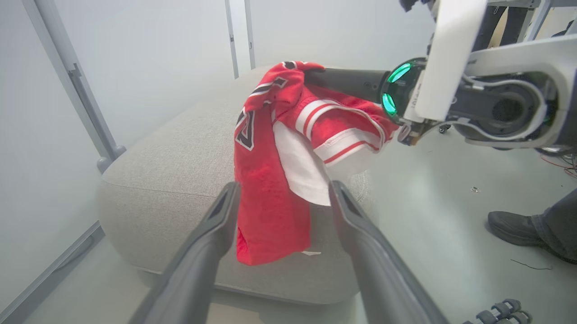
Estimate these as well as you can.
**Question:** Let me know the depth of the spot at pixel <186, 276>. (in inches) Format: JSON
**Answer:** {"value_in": 2.5}

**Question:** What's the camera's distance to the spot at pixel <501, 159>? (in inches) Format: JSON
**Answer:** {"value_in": 42.4}

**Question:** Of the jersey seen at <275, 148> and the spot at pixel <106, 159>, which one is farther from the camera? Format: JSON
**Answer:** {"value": "spot at pixel <106, 159>"}

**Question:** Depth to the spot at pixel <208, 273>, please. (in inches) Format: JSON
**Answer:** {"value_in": 2.8}

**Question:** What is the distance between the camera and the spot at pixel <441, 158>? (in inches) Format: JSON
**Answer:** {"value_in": 42.8}

